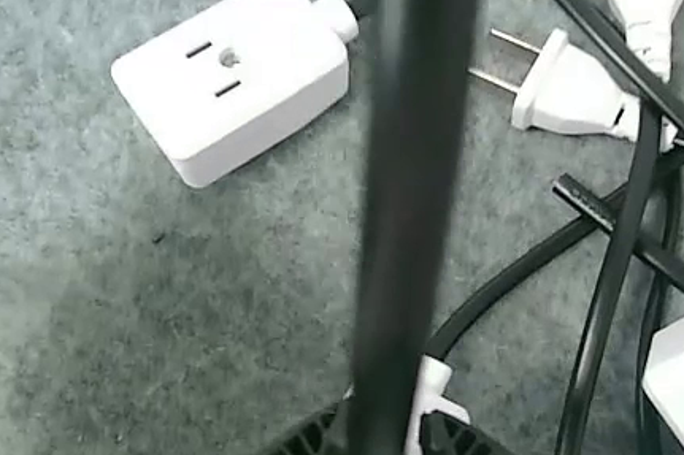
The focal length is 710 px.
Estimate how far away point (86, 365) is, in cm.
17.6
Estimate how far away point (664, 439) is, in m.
0.169
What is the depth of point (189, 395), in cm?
17.5
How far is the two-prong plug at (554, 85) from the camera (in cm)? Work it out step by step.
True size ≈ 2.4 cm
Endpoints: (551, 131), (560, 29)
Size in the image = √((560 - 551)² + (131 - 29)²) = 102 px
Depth = focal length · true size / size in the image = 710 · 2.4 / 102 = 16.7 cm
